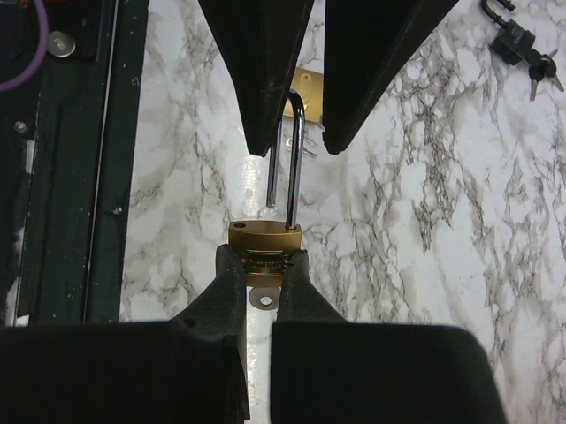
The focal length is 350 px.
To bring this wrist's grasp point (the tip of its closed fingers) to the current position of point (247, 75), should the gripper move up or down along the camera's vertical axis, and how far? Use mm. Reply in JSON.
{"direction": "up", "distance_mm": 64}

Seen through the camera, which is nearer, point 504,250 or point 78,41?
point 78,41

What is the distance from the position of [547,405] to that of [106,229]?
0.638 m

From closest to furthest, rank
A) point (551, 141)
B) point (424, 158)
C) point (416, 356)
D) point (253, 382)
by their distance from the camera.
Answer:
1. point (416, 356)
2. point (253, 382)
3. point (424, 158)
4. point (551, 141)

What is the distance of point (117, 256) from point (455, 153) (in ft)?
1.524

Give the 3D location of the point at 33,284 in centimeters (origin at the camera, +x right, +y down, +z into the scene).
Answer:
(-26.2, 7.4, 35.6)

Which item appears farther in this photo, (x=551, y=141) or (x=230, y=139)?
(x=551, y=141)

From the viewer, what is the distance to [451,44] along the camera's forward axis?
514mm

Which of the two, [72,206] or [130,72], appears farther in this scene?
[130,72]

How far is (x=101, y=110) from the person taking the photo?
1.279 feet

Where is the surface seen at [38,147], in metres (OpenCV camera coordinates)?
(-0.265, -0.071, 0.368)

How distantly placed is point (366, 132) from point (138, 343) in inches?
18.34

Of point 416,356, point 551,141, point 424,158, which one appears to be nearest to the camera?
point 416,356

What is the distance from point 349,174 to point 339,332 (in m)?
0.432

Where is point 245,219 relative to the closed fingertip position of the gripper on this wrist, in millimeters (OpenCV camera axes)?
(-42, -13, 267)

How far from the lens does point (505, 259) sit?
499 millimetres

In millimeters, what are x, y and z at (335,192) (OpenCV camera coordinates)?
(64, -28, 447)

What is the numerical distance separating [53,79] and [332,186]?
0.342 meters

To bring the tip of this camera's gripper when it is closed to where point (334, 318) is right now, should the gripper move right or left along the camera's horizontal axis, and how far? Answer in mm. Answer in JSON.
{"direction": "right", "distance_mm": 17}

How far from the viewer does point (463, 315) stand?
1.554 feet

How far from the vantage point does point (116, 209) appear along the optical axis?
0.385 m

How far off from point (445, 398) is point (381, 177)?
454mm

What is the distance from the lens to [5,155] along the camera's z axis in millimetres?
359

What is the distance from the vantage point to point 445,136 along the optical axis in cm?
49.5

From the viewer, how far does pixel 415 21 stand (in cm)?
10.6

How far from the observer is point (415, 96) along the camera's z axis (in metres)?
0.490

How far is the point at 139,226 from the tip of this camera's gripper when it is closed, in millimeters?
285
